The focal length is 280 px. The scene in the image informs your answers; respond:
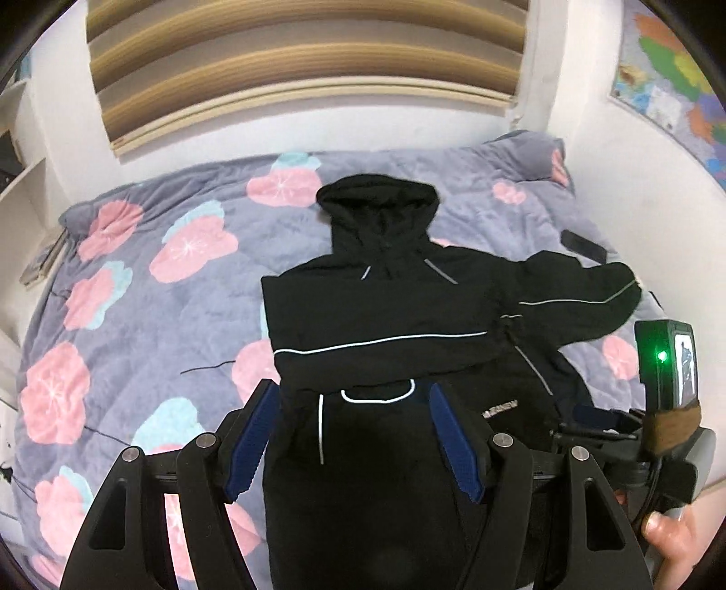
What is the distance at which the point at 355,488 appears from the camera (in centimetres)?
30.5

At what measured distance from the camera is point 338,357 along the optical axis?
1.387 feet

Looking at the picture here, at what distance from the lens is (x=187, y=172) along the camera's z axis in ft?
2.27

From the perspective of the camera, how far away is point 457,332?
456 millimetres

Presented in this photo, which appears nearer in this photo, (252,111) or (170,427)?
(170,427)

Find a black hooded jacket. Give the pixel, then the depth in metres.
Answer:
[390, 318], 0.473 metres

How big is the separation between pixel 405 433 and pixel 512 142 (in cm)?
97.2

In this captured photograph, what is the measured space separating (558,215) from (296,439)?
0.91 meters

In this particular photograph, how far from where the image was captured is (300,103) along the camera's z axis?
2.168 feet

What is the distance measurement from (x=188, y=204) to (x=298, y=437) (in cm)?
73.4

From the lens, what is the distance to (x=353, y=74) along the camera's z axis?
1.972 feet

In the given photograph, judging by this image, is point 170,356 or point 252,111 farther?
point 252,111

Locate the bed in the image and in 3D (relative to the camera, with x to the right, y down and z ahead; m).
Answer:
(136, 291), at (-0.515, -0.042, 0.500)

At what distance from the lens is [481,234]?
2.068 ft

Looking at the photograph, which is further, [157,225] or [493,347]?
[157,225]

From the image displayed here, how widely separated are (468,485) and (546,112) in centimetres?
112.2

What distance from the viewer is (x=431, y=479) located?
1.022 feet

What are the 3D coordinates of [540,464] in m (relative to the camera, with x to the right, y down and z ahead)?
(0.056, 0.048, 0.063)

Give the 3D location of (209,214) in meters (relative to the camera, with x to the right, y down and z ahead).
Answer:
(-0.405, -0.257, 0.653)
